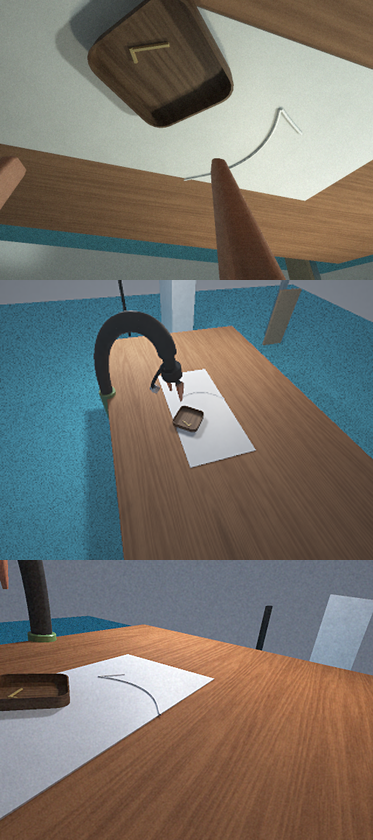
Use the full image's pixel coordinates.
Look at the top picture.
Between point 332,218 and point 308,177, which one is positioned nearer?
point 308,177

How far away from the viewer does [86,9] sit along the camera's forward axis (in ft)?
0.730

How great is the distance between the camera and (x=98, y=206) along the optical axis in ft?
1.953

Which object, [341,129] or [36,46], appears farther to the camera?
[341,129]

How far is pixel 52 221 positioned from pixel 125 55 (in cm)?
66.6

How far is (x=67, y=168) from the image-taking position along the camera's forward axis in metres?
0.455

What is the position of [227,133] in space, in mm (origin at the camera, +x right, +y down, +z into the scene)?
(68, -10, 356)

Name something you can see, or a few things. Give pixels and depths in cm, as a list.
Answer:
- tray (163, 70): 26.9 cm
- hex key (146, 48): 24.3 cm

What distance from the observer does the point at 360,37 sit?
0.238m

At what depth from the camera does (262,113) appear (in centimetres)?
32.1

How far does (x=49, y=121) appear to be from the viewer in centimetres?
34.7

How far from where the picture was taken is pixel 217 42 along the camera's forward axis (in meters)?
0.244

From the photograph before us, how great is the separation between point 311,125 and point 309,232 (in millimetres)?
519

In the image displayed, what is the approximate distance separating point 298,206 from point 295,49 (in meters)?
0.441

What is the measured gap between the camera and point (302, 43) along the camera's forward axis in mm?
244

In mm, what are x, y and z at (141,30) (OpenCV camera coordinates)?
(-48, -118, 233)

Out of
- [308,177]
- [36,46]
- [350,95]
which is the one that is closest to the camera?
[36,46]

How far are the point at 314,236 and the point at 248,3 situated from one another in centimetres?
76.7
